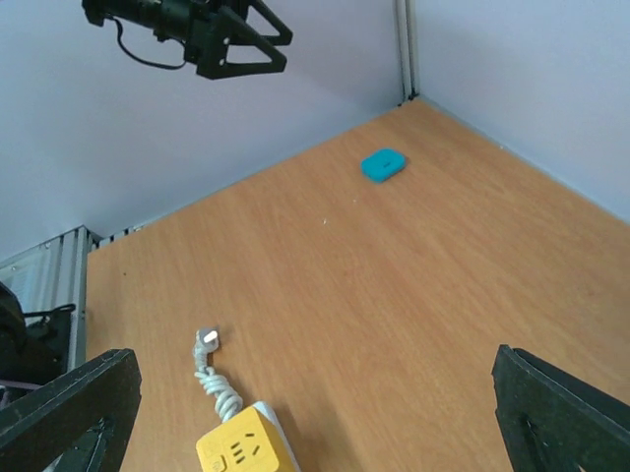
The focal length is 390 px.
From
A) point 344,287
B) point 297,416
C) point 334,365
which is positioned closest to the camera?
point 297,416

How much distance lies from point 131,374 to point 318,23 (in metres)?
0.718

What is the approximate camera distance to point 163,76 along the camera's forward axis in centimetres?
64.3

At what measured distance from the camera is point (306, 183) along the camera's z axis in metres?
0.682

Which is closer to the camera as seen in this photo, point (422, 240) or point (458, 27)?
point (422, 240)

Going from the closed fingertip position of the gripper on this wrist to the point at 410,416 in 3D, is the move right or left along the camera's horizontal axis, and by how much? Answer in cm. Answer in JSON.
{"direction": "right", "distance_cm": 9.8}

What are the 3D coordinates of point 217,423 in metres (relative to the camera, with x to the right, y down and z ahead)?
(-0.106, 0.212, 0.428)

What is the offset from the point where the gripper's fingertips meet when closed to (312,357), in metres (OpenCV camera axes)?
(0.000, 0.112, 0.360)

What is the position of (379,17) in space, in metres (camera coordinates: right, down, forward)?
(0.125, -0.402, 0.714)

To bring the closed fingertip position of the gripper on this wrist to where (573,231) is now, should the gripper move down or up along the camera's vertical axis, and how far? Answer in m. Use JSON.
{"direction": "up", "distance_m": 0.036}

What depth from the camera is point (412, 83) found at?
80.4 cm

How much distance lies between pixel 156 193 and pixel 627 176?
751 millimetres

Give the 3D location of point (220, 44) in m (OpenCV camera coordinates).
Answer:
(-0.088, -0.181, 0.369)

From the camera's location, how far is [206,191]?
801mm

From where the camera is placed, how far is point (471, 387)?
38.9cm

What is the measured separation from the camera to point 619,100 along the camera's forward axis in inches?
16.56

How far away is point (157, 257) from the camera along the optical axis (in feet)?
2.127

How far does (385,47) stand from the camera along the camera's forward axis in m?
0.756

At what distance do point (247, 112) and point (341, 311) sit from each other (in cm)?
43.8

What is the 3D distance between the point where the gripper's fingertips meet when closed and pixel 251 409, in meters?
0.275

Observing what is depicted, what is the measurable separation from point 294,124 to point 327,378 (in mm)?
521

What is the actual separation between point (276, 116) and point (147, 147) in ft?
0.815

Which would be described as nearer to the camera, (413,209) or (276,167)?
(413,209)

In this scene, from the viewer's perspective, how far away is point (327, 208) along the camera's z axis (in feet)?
2.048

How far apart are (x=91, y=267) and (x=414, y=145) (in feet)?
1.995

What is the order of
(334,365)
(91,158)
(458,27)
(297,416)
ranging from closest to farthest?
1. (297,416)
2. (334,365)
3. (458,27)
4. (91,158)

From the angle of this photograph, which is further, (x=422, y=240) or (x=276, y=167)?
(x=276, y=167)
